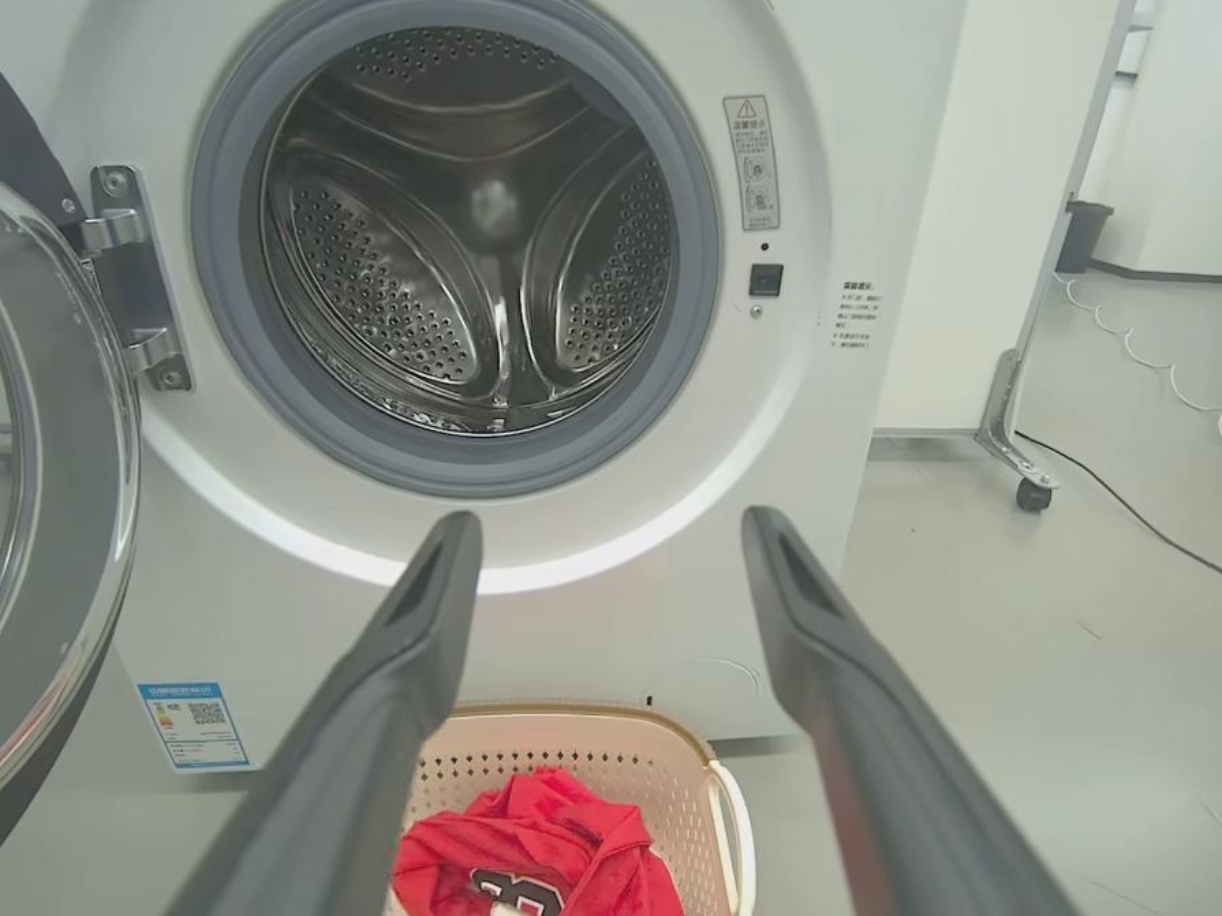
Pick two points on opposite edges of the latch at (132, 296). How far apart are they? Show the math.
Real span ≈ 13.1 cm
Endpoints: (99, 168), (156, 388)
Span in pixels = sqrt((156 - 99)^2 + (388 - 168)^2) = 227 px
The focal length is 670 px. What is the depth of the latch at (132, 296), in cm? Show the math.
Distance = focal length * real span / span in pixels = 670 * 13.1 / 227 = 38.7 cm
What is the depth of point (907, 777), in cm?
6.6
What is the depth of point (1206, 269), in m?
2.699
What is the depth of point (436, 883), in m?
0.469
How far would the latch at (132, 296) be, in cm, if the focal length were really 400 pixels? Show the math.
Distance = focal length * real span / span in pixels = 400 * 13.1 / 227 = 23.1 cm
